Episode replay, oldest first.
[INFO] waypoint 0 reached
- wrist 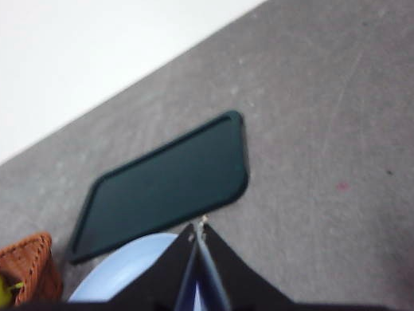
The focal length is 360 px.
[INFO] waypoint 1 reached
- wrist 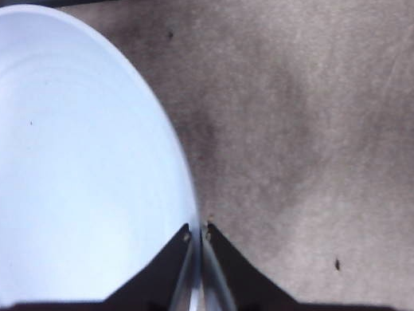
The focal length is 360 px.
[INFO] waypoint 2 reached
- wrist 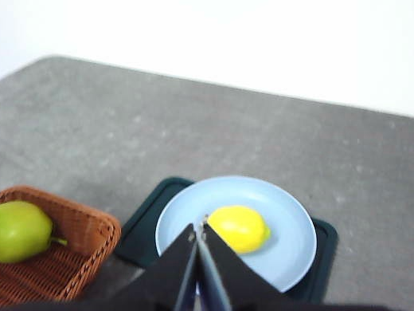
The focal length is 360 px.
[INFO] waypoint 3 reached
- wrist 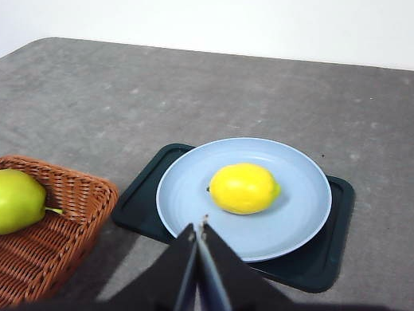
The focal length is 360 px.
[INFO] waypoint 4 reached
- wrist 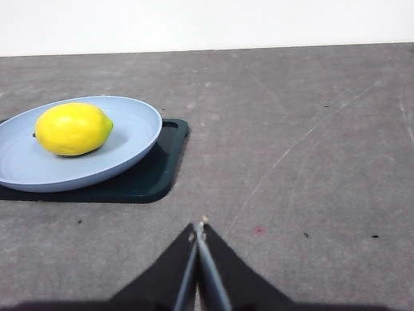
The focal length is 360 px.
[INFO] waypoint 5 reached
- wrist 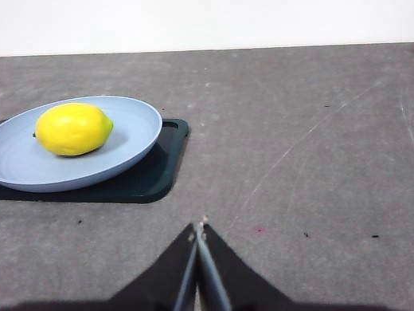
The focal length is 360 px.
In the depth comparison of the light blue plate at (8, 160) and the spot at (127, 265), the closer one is the spot at (127, 265).
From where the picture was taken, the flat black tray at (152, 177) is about 36.6 cm away.
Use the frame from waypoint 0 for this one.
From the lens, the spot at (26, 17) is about 75.4 cm away.
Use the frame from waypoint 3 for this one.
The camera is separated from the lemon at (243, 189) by 38.6 cm.
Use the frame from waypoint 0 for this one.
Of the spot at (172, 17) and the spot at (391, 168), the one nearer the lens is the spot at (391, 168).
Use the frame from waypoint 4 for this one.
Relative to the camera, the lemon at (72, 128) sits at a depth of 36.9 cm.
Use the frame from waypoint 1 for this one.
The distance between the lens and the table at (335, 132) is 19.2 cm.
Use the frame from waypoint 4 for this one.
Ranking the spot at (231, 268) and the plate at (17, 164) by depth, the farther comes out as the plate at (17, 164).
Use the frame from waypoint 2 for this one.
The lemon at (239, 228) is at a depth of 42.2 cm.
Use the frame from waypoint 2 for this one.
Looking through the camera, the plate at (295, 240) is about 46.0 cm away.
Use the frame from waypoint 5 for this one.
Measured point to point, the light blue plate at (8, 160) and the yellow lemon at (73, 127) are 9.2 cm apart.
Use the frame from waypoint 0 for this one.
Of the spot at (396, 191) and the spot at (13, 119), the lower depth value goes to the spot at (396, 191).
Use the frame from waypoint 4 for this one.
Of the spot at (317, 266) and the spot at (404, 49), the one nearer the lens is the spot at (317, 266).
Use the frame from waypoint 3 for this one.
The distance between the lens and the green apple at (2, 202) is 37.8 cm.
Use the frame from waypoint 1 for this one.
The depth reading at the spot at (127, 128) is 15.7 cm.
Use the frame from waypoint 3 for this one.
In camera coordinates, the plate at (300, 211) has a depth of 41.3 cm.
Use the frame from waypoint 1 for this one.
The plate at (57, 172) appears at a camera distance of 18.3 cm.
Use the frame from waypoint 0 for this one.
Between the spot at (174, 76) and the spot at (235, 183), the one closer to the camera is the spot at (235, 183).
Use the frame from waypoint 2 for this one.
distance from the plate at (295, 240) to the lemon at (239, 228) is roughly 8.6 cm
